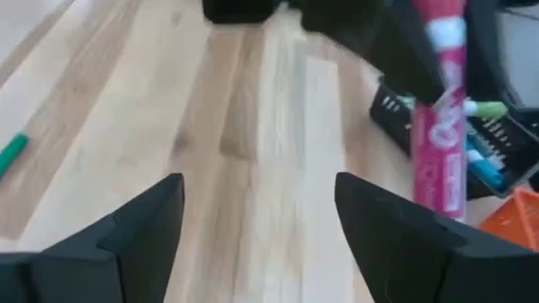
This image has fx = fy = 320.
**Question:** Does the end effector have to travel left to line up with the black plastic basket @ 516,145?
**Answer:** nope

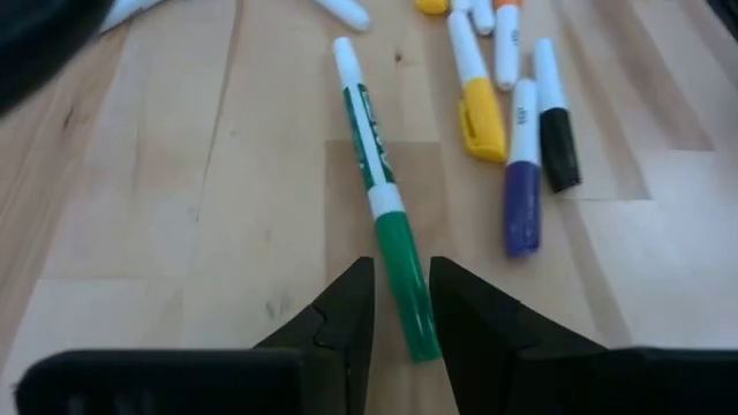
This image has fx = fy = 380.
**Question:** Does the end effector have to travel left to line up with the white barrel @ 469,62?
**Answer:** nope

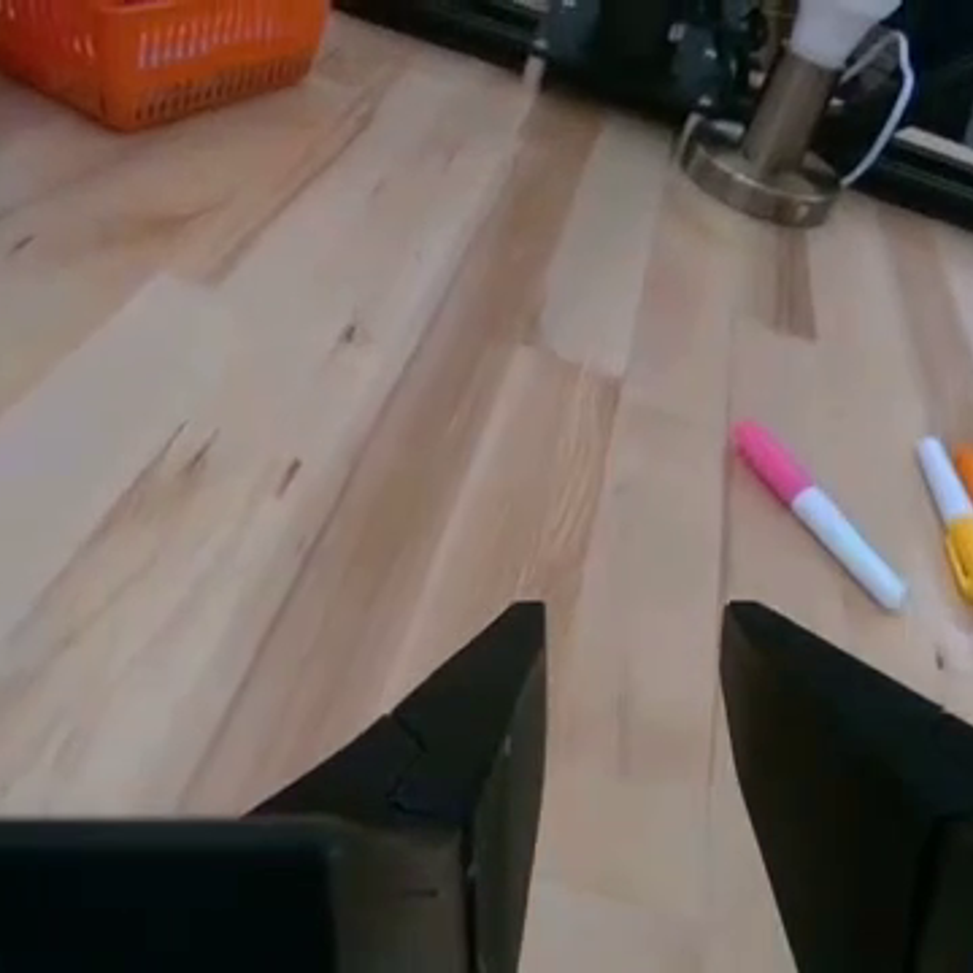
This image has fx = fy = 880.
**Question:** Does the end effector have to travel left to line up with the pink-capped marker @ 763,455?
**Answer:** nope

